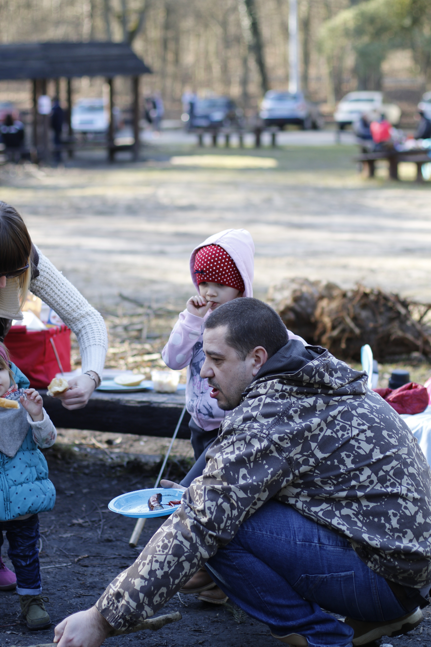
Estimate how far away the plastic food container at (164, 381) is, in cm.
369.7
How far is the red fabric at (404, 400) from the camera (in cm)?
297.3
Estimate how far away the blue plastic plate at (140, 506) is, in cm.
250.4
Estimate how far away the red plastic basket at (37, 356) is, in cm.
334.0
